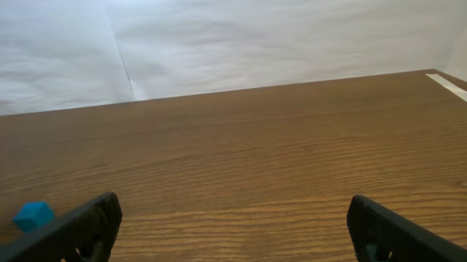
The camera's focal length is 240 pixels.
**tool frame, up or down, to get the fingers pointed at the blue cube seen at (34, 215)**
You'd move down.

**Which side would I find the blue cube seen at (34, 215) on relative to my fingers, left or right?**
Looks like left.

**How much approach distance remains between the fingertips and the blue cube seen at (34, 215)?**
Something like 136 mm.

